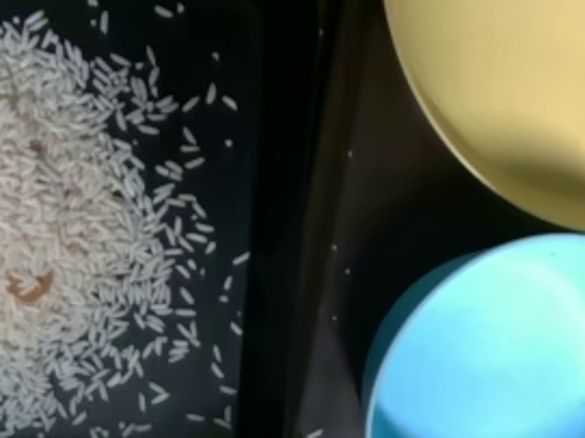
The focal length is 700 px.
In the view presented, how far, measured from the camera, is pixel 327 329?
0.814 feet

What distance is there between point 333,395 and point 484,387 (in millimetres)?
59

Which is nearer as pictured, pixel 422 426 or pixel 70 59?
pixel 70 59

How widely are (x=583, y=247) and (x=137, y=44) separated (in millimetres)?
159

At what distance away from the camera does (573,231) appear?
0.843 feet

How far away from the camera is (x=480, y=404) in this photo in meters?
0.261

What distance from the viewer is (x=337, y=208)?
0.803ft

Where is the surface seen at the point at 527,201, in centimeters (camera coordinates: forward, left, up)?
(24.0, -8.1, 0.6)

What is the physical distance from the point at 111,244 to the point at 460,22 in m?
0.140

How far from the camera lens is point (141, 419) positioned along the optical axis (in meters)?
0.239

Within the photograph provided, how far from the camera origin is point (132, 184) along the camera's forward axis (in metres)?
0.232

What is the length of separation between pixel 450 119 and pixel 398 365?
0.090 m

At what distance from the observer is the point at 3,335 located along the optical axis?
22.6 cm

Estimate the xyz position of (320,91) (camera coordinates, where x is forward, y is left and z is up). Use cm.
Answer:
(23.9, -1.0, 4.2)

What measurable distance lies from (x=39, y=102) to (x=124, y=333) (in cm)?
7.9

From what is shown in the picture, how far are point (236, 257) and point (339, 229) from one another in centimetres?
3.7

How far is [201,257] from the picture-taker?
23.9 cm

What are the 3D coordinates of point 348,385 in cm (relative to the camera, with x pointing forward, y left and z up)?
(25.1, -2.0, -6.0)

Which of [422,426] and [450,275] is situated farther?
[422,426]

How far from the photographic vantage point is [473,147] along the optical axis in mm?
246
